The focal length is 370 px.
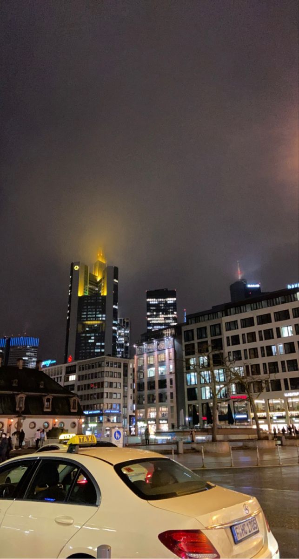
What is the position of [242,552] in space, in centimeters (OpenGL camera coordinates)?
(88, -256, -347)

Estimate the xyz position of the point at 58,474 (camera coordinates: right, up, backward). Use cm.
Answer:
(-117, -252, -478)

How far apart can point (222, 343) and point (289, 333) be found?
50.6 ft

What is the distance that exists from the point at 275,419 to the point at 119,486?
68.1 meters

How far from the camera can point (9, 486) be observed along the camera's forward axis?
4.86 meters

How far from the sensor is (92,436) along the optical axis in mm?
6820

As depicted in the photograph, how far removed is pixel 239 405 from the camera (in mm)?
69562

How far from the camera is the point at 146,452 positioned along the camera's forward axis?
497 cm

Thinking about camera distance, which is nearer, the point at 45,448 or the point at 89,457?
the point at 89,457

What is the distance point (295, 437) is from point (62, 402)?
3649 cm

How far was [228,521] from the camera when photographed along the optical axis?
3473 mm

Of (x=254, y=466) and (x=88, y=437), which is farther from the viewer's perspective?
(x=254, y=466)

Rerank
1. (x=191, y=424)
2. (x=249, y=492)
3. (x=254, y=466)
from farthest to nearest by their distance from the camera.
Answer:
(x=191, y=424) > (x=254, y=466) > (x=249, y=492)

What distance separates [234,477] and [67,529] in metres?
13.5

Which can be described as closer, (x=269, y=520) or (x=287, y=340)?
(x=269, y=520)

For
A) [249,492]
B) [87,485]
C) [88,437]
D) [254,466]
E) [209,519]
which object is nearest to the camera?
[209,519]

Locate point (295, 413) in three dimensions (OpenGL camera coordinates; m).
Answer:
(24.67, -22.67, -62.38)

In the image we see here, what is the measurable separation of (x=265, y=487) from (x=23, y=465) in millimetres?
10378

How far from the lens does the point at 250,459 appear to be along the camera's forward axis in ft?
77.3

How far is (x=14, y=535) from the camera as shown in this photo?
4.11 meters

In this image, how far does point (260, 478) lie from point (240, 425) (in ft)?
158

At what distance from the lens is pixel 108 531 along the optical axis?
3.44 metres

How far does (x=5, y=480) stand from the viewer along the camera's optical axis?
19.1 feet
